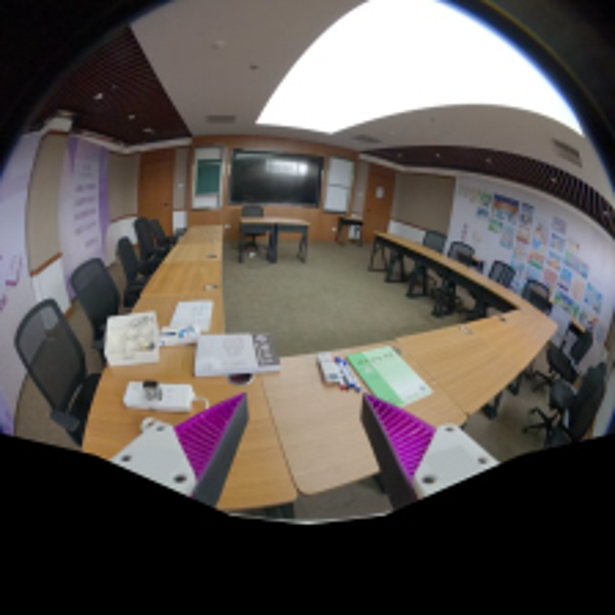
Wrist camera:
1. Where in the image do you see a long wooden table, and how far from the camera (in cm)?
(289,413), 62 cm
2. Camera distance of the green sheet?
The camera is 80 cm from the green sheet.
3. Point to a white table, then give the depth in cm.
I don't see a white table.
